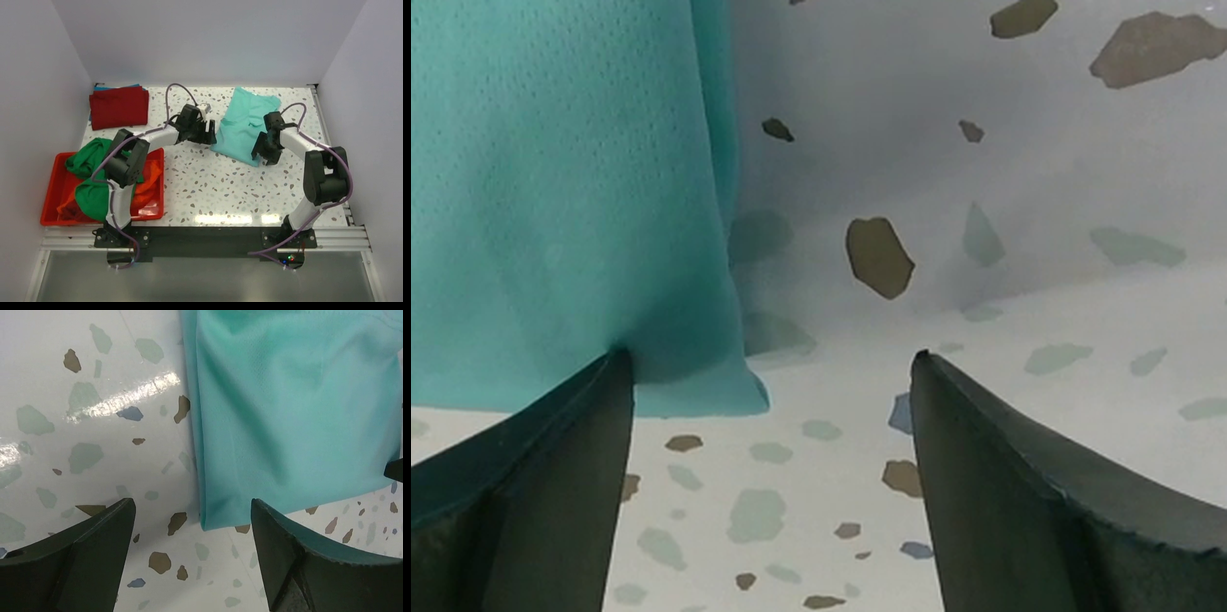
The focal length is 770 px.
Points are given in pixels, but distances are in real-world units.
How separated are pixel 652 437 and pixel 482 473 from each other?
115mm

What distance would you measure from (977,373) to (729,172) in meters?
0.074

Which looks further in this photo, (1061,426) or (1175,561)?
(1061,426)

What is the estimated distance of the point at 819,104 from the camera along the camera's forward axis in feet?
0.444

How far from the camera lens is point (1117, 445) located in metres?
0.185

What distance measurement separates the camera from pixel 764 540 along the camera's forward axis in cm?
22.4

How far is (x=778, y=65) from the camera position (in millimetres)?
131

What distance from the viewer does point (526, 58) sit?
0.117m

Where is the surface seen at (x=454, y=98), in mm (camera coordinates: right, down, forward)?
(-62, -35, 125)

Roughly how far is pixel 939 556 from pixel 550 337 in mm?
86

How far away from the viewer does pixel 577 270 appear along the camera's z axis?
0.141m

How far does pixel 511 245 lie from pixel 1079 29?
107 millimetres

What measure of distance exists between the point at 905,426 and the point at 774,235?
0.062 meters

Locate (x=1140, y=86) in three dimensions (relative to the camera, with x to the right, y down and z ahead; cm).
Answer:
(5.4, -3.7, 12.9)

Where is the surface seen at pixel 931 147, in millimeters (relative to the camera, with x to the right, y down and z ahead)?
(20, -29, 139)

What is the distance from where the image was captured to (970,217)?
148 millimetres

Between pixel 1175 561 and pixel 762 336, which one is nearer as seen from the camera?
pixel 1175 561

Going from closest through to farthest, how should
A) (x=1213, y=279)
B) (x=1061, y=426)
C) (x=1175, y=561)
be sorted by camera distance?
(x=1175, y=561) < (x=1213, y=279) < (x=1061, y=426)

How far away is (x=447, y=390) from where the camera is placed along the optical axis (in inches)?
6.65

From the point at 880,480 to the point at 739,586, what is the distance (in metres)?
0.071

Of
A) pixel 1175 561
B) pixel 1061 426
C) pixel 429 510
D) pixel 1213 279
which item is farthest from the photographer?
pixel 1061 426

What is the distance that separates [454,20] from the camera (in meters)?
0.117

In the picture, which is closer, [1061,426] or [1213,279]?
[1213,279]
